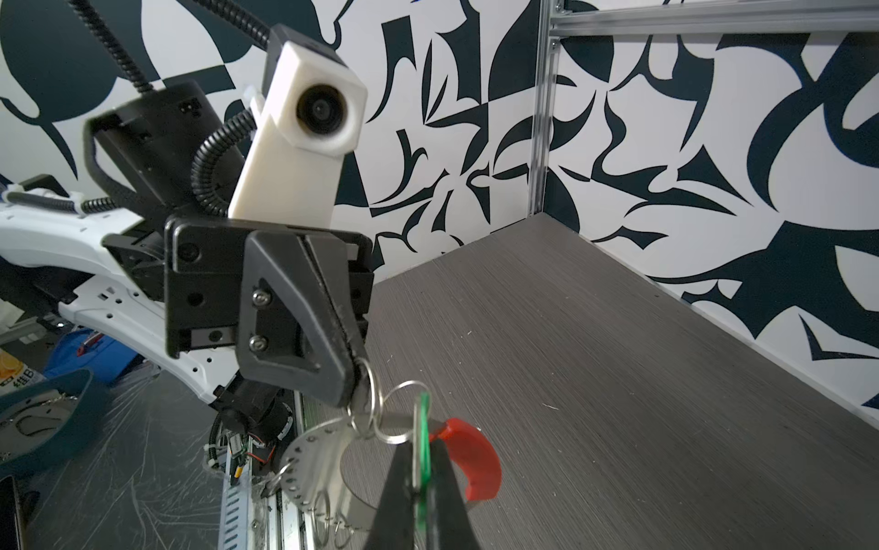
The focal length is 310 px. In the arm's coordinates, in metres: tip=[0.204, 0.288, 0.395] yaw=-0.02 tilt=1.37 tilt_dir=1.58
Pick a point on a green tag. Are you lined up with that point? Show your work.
Green tag: pixel (421, 418)
Where the gripper would land, going straight down: below the image
Gap right in the image ≈ 0.004 m
Gap up in the image ≈ 0.006 m
Image right, in the arm's axes = (cos(yaw), sin(yaw)) = (cos(-0.02), sin(-0.02)) = (1.000, -0.020)
Image up, in the arm's axes = (-sin(yaw), cos(yaw)) = (0.020, 1.000)
Move = gap right × image right + gap up × image up = 0.004 × (1.000, -0.020) + 0.006 × (0.020, 1.000) = (0.004, 0.006) m
New position = tip + move = (0.204, 0.288) + (0.004, 0.006) = (0.208, 0.294) m
Length of the move = √(0.004² + 0.006²) = 0.007 m
Lined up (within 0.02 m)? 0.007 < 0.02, so yes
